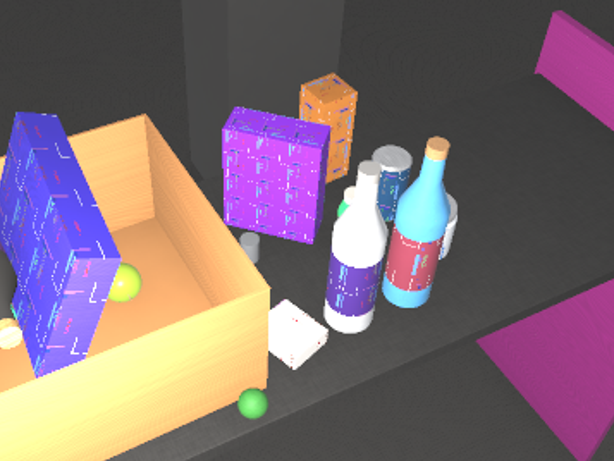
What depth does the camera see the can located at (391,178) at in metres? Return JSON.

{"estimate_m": 1.34}

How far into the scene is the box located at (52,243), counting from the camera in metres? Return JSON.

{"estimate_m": 0.92}

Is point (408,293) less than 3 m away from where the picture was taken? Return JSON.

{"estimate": true}

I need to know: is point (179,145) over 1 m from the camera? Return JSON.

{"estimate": true}

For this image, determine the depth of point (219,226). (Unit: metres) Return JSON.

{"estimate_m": 1.09}

